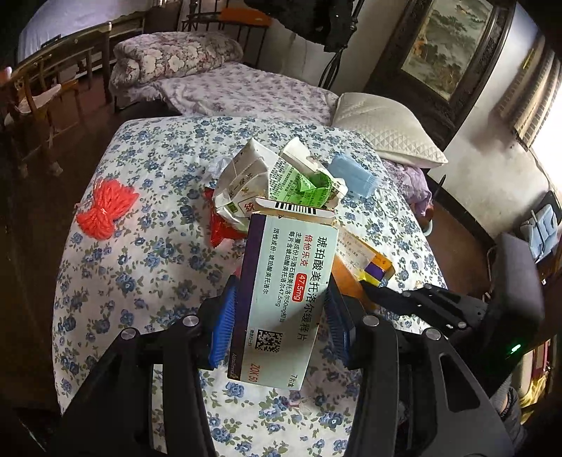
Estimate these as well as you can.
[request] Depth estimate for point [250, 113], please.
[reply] 65.0 centimeters.
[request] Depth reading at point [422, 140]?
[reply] 52.9 centimeters.
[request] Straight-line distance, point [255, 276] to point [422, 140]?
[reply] 68.2 centimeters.
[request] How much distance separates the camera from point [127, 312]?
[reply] 14.0 centimeters.
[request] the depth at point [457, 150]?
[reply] 106.6 centimeters.
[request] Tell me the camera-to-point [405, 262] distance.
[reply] 24.8 centimeters.
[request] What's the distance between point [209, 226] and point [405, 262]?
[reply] 24.2 centimeters.
